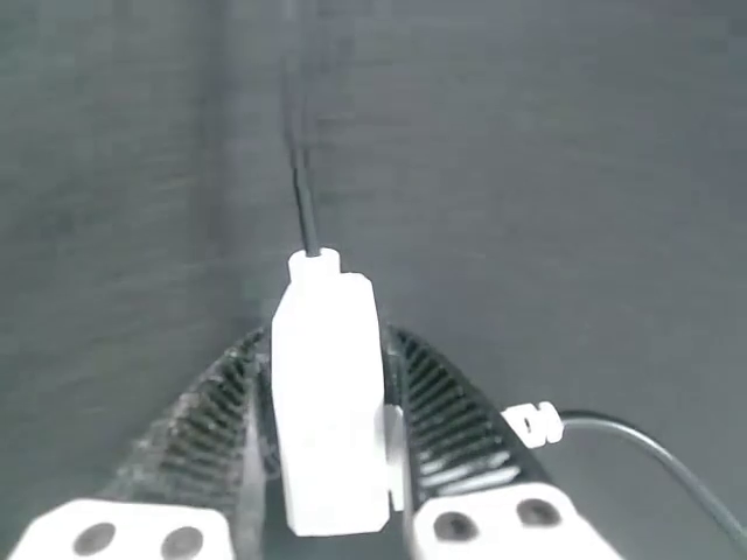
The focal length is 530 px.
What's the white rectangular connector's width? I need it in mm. 24 mm.
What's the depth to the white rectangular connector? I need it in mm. 113 mm.
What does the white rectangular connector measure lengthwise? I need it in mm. 66 mm.
